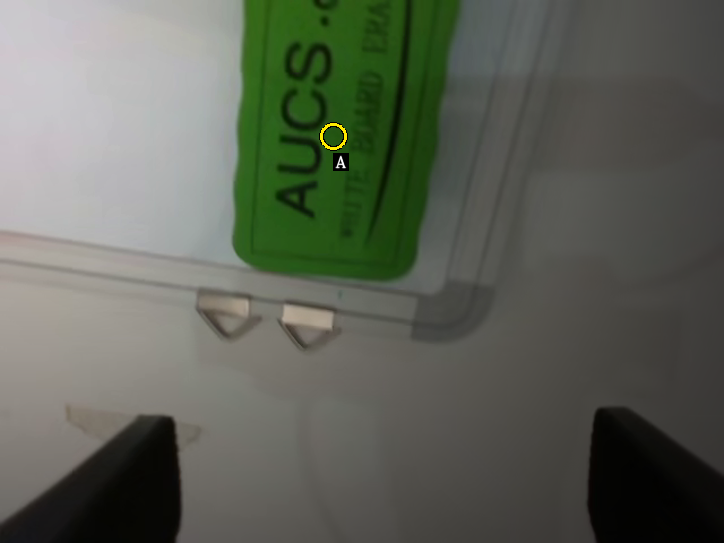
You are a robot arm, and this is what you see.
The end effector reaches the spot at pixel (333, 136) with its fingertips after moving 9 millimetres to the left, 33 millimetres up and 101 millimetres forward.
